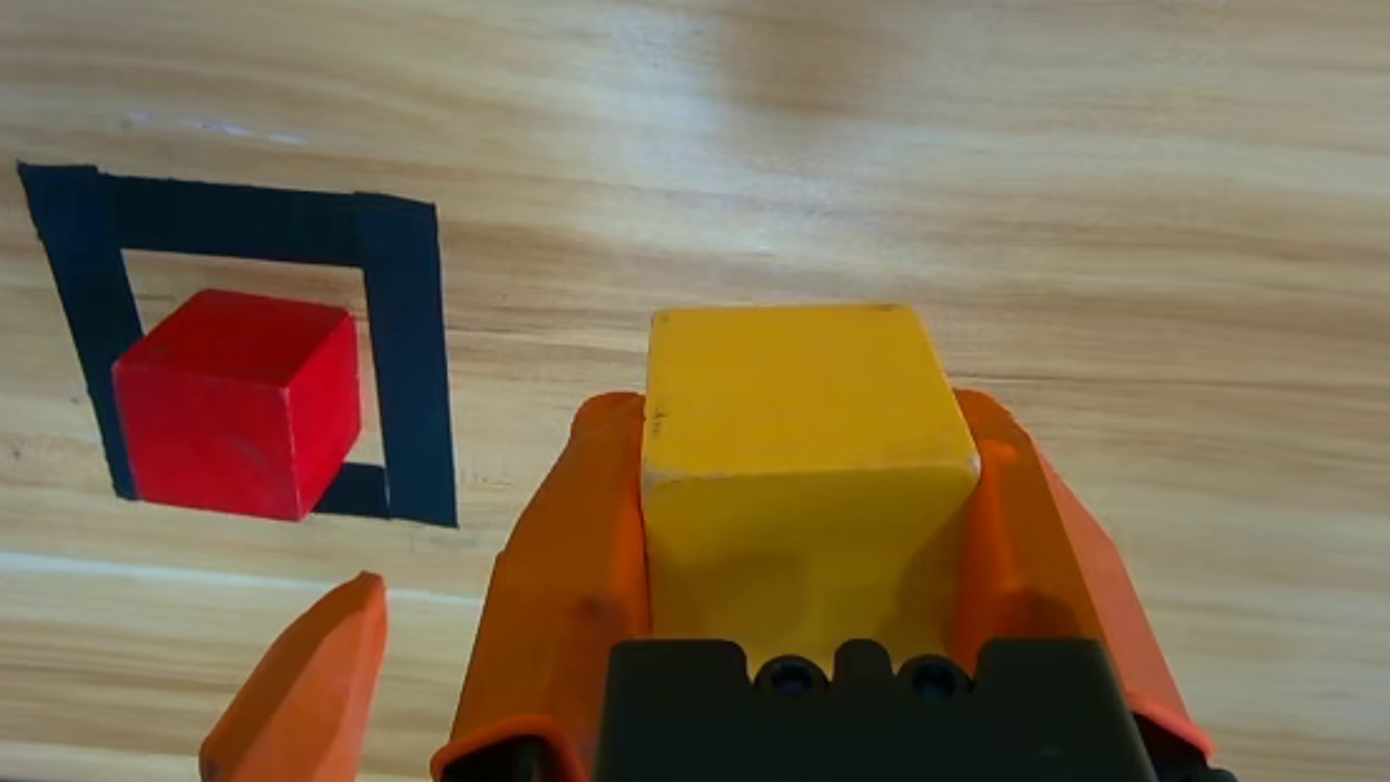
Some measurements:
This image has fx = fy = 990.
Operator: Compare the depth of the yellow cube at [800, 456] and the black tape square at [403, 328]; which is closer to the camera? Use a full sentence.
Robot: The yellow cube at [800, 456] and the black tape square at [403, 328] differ in depth, and the closer of them is the yellow cube.
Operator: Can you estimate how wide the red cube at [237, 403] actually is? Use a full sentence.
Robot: For the red cube at [237, 403], the width is 59 millimetres.
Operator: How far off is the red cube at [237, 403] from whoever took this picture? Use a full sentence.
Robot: Seen from the camera, the red cube at [237, 403] lies at a depth of 222 millimetres.
